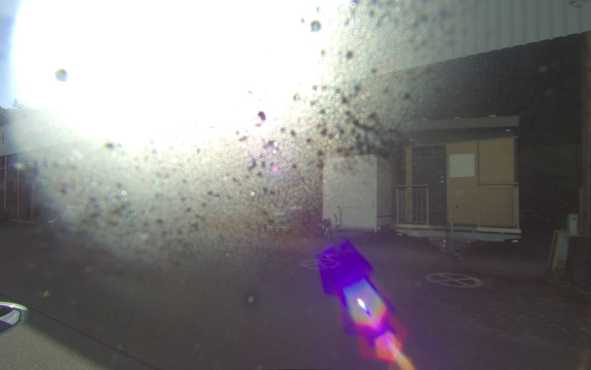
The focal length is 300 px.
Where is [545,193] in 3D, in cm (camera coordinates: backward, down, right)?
(-1625, 14, 1342)

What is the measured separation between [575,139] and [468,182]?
13.2 m

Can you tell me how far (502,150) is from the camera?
7.09 metres

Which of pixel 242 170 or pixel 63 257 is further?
pixel 242 170

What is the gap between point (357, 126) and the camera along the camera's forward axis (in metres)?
15.5

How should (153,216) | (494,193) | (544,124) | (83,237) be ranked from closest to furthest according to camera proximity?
1. (494,193)
2. (83,237)
3. (153,216)
4. (544,124)

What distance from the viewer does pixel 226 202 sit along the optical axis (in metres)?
12.3

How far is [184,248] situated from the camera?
8310 millimetres

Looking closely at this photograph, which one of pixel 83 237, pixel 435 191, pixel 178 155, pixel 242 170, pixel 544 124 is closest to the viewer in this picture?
pixel 435 191

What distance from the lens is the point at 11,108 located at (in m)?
49.4

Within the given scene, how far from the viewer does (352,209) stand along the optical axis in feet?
26.3

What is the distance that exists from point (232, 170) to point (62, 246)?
1977 cm

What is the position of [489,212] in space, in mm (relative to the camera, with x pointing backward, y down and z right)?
(-7175, 499, 4596)

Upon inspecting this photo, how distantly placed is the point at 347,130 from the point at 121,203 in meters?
11.7

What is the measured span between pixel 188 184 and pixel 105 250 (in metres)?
5.44

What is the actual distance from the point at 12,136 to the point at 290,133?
659 inches

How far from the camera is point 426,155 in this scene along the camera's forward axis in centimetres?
799

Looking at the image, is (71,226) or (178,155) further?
(178,155)

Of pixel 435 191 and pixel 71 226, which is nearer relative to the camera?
pixel 435 191

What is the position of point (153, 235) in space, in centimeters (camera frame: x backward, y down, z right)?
(-1070, 152, -505)

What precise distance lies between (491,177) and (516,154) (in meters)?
0.70

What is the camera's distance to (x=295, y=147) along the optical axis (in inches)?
801

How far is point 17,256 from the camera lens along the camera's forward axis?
23.7 feet
